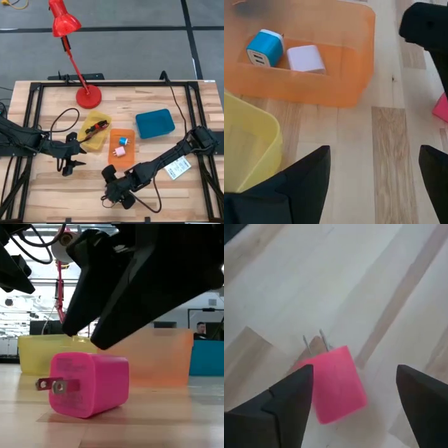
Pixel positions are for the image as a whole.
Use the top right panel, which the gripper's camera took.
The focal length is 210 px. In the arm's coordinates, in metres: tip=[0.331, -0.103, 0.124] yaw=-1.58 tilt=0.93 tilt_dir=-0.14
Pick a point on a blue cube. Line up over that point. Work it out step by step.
Blue cube: pixel (265, 48)
Spot straight below the gripper: (347, 203)
Error right in the image ~ -0.111 m
Error up in the image ~ 0.166 m
Image right, in the arm's axes = (cos(yaw), sin(yaw)) = (cos(-1.58), sin(-1.58)) = (-0.009, -1.000)
Image up, in the arm's axes = (-sin(yaw), cos(yaw)) = (1.000, -0.009)
Move = error right * image right + error up * image up = -0.111 * (-0.009, -1.000) + 0.166 * (1.000, -0.009) = (0.167, 0.110) m
Target = tip + move = (0.331, -0.103) + (0.167, 0.110) = (0.498, 0.007) m
Length of the move = sqrt(0.167**2 + 0.110**2) = 0.200 m
Already lined up (within 0.02 m)? 0.200 >= 0.02, so no
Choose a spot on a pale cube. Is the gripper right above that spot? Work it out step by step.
Pale cube: pixel (306, 58)
Spot straight below the gripper: (347, 203)
Error right in the image ~ -0.062 m
Error up in the image ~ 0.164 m
Image right, in the arm's axes = (cos(yaw), sin(yaw)) = (cos(-1.58), sin(-1.58)) = (-0.009, -1.000)
Image up, in the arm's axes = (-sin(yaw), cos(yaw)) = (1.000, -0.009)
Move = error right * image right + error up * image up = -0.062 * (-0.009, -1.000) + 0.164 * (1.000, -0.009) = (0.165, 0.061) m
Target = tip + move = (0.331, -0.103) + (0.165, 0.061) = (0.496, -0.042) m
Length of the move = sqrt(0.165**2 + 0.061**2) = 0.176 m
Lined up (within 0.02 m)? 0.176 >= 0.02, so no
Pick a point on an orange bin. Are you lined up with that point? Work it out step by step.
Orange bin: pixel (298, 85)
Spot straight below the gripper: (347, 203)
Error right in the image ~ -0.062 m
Error up in the image ~ 0.110 m
Image right, in the arm's axes = (cos(yaw), sin(yaw)) = (cos(-1.58), sin(-1.58)) = (-0.009, -1.000)
Image up, in the arm's axes = (-sin(yaw), cos(yaw)) = (1.000, -0.009)
Move = error right * image right + error up * image up = -0.062 * (-0.009, -1.000) + 0.110 * (1.000, -0.009) = (0.111, 0.061) m
Target = tip + move = (0.331, -0.103) + (0.111, 0.061) = (0.442, -0.042) m
Length of the move = sqrt(0.111**2 + 0.061**2) = 0.127 m
Lined up (within 0.02 m)? 0.127 >= 0.02, so no
